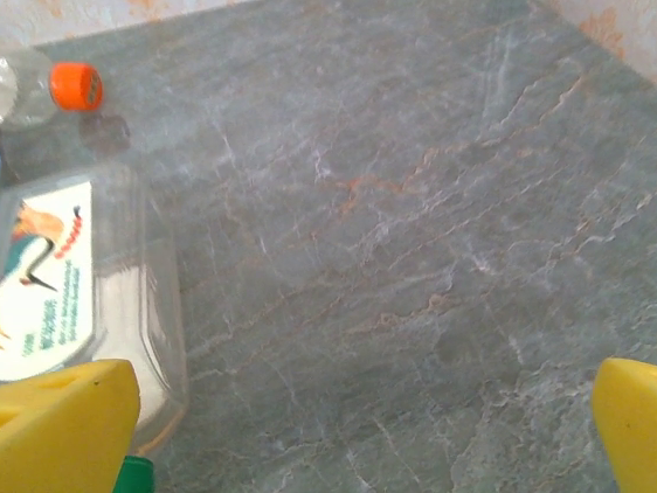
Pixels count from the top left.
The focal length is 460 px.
Tell me how much farther the gripper must advance to line up with the small plastic bottle near (27,87). No need to be exact.
about 9 inches
What's the left-right and up-down distance between where the gripper is pointing and the small plastic bottle near (27,87)? No need to be exact.
left: 8 inches / up: 1 inch
Is the white label near (40,324) on the gripper's right or left side?
left
What's the distance to the white label near (40,324) from the camera position? No need to be exact.
about 6 inches
